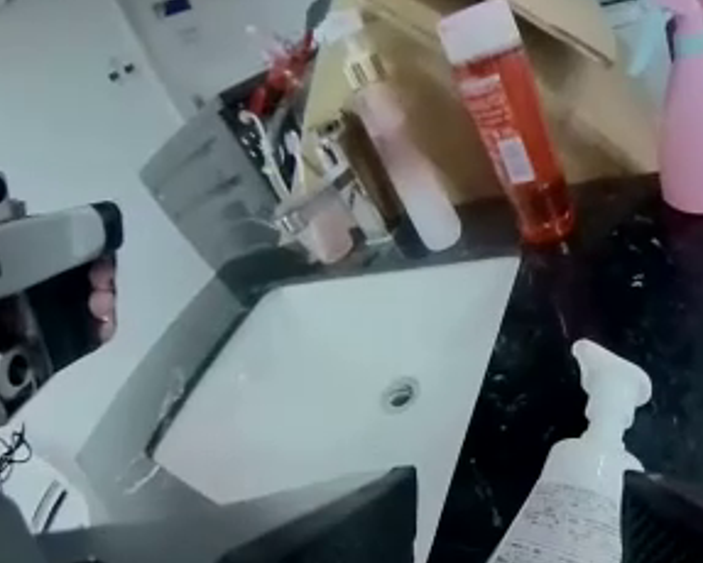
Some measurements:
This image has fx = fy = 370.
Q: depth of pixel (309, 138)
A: 521 millimetres
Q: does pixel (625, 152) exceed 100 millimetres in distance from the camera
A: yes
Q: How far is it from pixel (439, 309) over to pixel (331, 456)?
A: 224 millimetres
